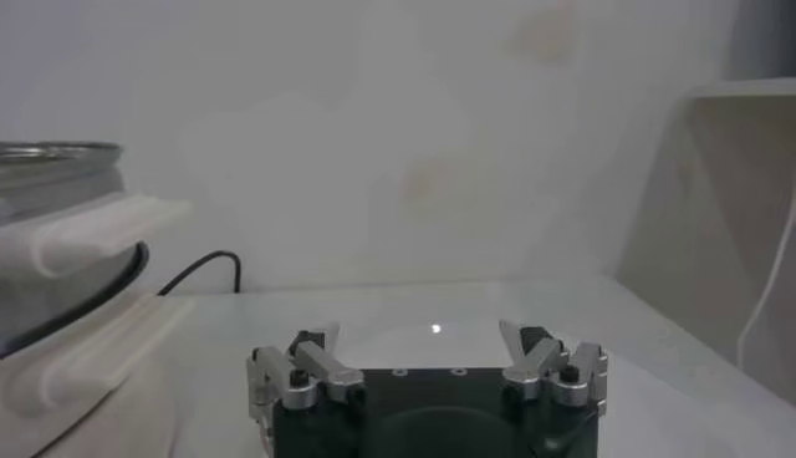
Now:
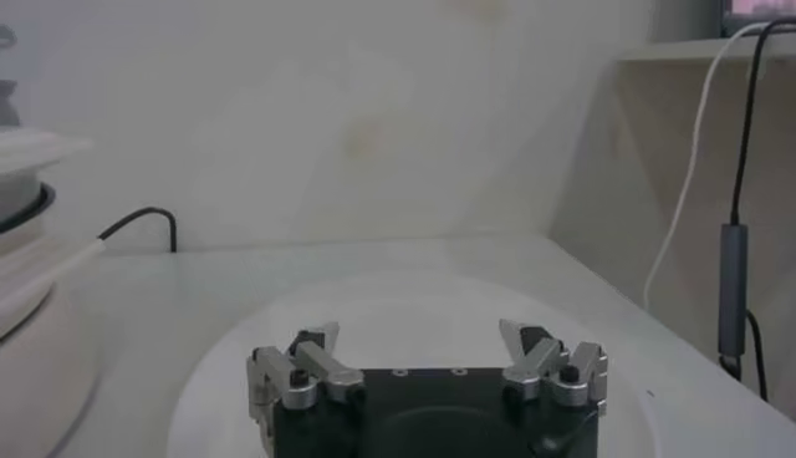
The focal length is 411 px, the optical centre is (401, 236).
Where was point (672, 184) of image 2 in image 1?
[752, 226]
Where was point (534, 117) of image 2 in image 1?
[599, 158]
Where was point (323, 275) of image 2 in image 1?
[386, 322]
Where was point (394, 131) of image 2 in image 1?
[456, 174]
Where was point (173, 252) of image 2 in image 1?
[237, 292]
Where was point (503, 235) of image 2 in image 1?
[567, 280]
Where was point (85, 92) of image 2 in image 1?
[165, 143]
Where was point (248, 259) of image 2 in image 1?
[309, 302]
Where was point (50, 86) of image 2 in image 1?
[136, 138]
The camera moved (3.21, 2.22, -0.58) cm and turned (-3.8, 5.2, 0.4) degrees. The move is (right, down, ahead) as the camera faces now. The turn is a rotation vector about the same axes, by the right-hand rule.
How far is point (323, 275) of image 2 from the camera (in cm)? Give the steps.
In image 1: (386, 322)
Lens distortion: small
Corrected for the turn = (386, 322) rotated by (3.8, -5.2, -0.4) degrees = (349, 295)
Parallax in x = 349 - 323 = 26 px
Pixels from centre = 349 - 401 = -52 px
Depth = (focal length · move right - pixels from centre · move ahead) / parallax = (411 · 3.21 - (-52) · (-0.58)) / 26 = (1319.31 - 30.16) / 26 = 1289.15 / 26 = 49.6 cm
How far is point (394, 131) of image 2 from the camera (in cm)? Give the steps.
In image 1: (456, 174)
Lens distortion: small
Corrected for the turn = (456, 174) rotated by (3.8, -5.2, -0.4) degrees = (418, 146)
Parallax in x = 418 - 394 = 24 px
Pixels from centre = 418 - 401 = 17 px
Depth = (focal length · move right - pixels from centre · move ahead) / parallax = (411 · 3.21 - 17 · (-0.58)) / 24 = (1319.31 - (-9.86)) / 24 = 1329.17 / 24 = 55.4 cm
